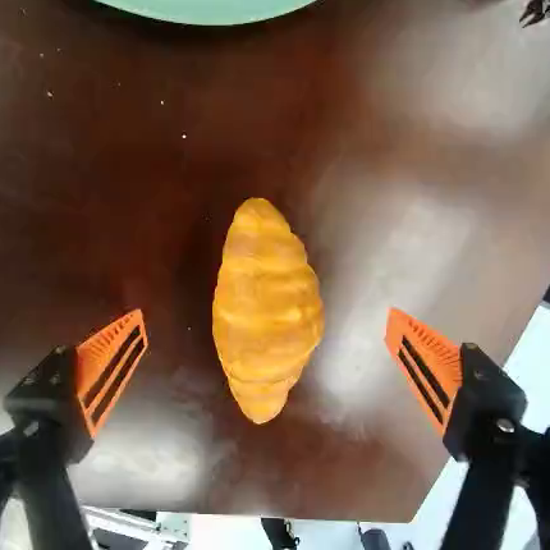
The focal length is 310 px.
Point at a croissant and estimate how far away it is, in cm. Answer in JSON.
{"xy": [269, 310], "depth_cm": 16.3}
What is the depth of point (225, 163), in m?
0.18
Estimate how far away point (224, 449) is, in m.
0.23
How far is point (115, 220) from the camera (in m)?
0.17
